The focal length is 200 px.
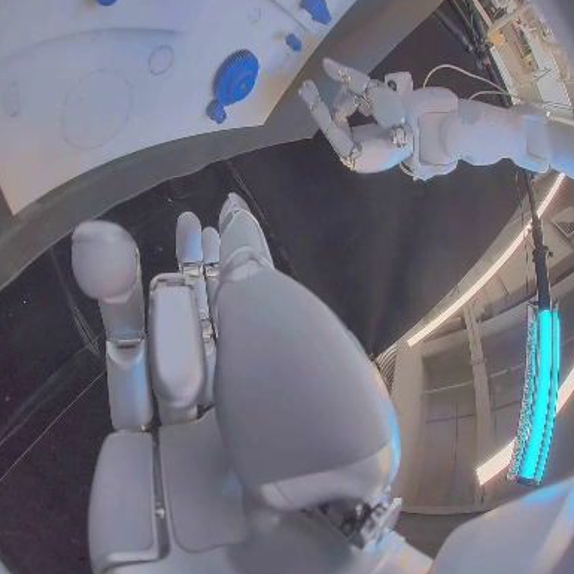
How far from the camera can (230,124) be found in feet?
0.85

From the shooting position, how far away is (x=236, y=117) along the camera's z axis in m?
0.25

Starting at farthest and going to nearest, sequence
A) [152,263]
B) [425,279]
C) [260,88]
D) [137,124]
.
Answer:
[425,279] > [152,263] > [260,88] > [137,124]

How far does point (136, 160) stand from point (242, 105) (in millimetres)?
162

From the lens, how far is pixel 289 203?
876 mm

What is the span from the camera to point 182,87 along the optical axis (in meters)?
0.14

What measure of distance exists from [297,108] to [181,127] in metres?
0.29

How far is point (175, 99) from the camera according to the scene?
14.6cm

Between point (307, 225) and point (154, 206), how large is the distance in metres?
0.65

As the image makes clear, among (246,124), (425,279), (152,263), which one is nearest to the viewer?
(246,124)

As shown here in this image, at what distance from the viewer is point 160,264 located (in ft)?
2.04

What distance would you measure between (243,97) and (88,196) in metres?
0.20

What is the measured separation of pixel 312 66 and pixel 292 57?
76 millimetres

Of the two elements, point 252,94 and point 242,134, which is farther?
point 242,134

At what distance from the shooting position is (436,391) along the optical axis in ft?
7.38

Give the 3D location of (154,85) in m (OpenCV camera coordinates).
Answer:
(-0.111, -0.141, 0.114)

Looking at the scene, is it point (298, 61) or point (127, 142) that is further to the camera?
point (298, 61)

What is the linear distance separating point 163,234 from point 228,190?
1.104 feet

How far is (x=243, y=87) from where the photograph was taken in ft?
0.60

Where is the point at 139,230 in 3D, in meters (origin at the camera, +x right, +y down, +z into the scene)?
(-0.519, -0.161, 0.578)

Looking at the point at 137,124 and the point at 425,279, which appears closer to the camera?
the point at 137,124

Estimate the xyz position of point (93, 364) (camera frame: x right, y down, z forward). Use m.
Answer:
(-0.596, 0.203, 0.424)

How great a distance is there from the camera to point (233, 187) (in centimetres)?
84.3
